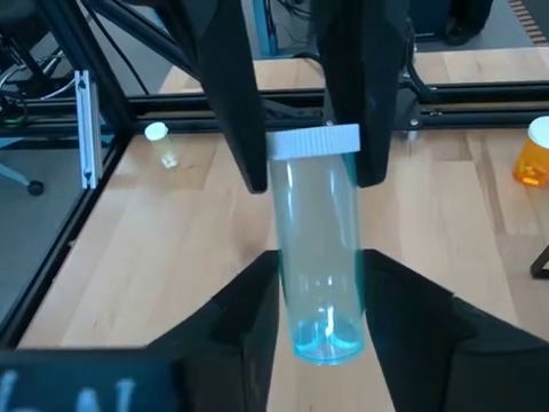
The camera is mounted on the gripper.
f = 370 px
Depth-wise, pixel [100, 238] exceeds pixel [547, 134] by 89 mm.
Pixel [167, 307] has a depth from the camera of 373 mm.
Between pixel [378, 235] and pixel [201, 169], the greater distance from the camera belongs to pixel [201, 169].
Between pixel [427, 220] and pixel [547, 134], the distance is 146 mm.
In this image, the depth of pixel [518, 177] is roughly 404 mm.
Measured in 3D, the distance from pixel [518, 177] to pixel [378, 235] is 180 mm.
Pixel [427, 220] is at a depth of 392 mm.
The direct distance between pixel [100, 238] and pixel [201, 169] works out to 149 mm.
